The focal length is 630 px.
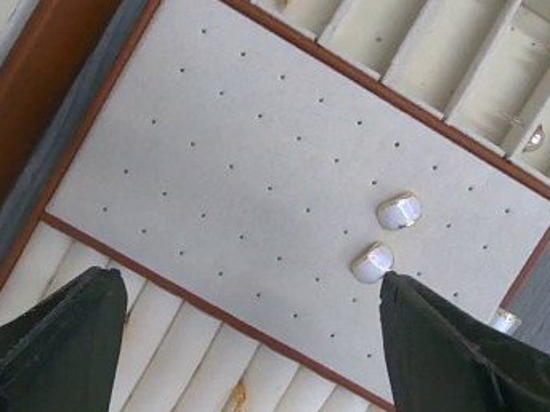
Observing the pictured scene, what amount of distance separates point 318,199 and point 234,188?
0.091ft

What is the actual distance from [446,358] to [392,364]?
0.042m

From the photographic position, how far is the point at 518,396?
0.075m

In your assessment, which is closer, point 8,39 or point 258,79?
point 8,39

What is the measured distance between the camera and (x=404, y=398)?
0.126 meters

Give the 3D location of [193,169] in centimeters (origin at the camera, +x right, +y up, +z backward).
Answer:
(-2.7, 1.2, -20.5)

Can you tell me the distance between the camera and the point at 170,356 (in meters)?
0.214

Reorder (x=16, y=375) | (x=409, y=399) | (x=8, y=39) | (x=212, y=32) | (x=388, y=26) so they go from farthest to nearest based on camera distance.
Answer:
1. (x=388, y=26)
2. (x=212, y=32)
3. (x=8, y=39)
4. (x=409, y=399)
5. (x=16, y=375)

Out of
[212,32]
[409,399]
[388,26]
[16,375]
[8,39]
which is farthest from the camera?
[388,26]

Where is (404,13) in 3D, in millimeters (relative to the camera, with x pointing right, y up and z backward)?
(45, 67, -220)

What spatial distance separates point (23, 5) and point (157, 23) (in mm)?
49

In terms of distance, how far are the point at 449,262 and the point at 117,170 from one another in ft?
0.373

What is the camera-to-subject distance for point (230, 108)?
0.666 ft

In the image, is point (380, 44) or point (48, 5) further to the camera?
point (380, 44)

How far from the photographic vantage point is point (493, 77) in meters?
0.224

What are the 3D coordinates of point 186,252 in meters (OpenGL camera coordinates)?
(-0.029, -0.015, -0.208)

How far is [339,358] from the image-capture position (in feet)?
0.705

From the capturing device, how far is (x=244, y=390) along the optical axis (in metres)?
0.216

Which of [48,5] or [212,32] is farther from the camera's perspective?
[212,32]

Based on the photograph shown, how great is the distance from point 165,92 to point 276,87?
0.116ft

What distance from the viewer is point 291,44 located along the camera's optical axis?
0.201 metres

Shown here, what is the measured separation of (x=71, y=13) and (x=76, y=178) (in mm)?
53

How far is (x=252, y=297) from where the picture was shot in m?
0.211
